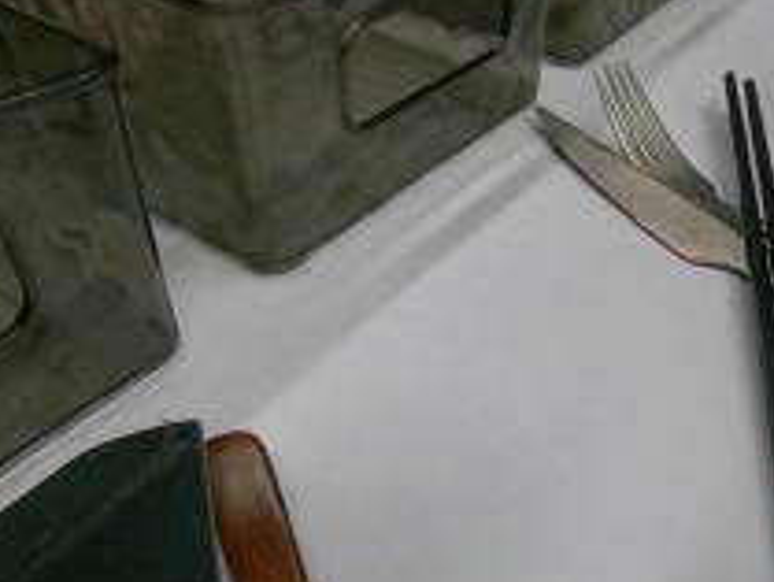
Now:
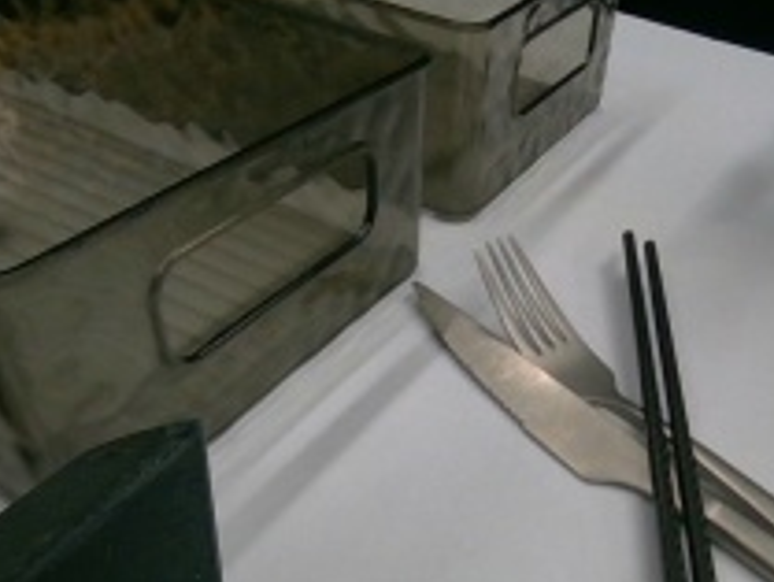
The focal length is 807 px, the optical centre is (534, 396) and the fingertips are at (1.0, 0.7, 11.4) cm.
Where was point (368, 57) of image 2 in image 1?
out of view
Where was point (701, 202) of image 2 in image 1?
out of view
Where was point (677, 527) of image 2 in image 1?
[772, 300]
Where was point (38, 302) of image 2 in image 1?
[264, 44]
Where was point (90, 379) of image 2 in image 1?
[293, 128]
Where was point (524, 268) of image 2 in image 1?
[637, 94]
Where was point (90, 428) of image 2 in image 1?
[289, 174]
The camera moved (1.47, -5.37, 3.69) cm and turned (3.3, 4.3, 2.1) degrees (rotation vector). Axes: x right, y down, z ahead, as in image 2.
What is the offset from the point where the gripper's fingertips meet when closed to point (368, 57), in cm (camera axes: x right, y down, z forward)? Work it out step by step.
Match in image 1: out of view, so can't triangulate
Estimated depth ≈ 25.4 cm
Right of the camera = (x − centre x) × depth / focal length = (368 − 534) × 25.4 / 807 = -5.2 cm
Down from the camera = (y − centre y) × depth / focal length = (57 − 396) × 25.4 / 807 = -10.7 cm
Offset = (right, down, depth) − fingertips = (-5.2, -10.7, 25.4) − (1.0, 0.7, 11.4) = (-6.2, -11.4, 14.0) cm
Between the fingers? no
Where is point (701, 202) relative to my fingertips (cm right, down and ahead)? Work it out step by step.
Match in image 1: out of view, so can't triangulate
Estimated depth ≈ 35.3 cm
Right of the camera = (x − centre x) × depth / focal length = (701 − 534) × 35.3 / 807 = 7.3 cm
Down from the camera = (y − centre y) × depth / focal length = (202 − 396) × 35.3 / 807 = -8.5 cm
Offset = (right, down, depth) − fingertips = (7.3, -8.5, 35.3) − (1.0, 0.7, 11.4) = (6.3, -9.2, 23.9) cm
Between the fingers? no
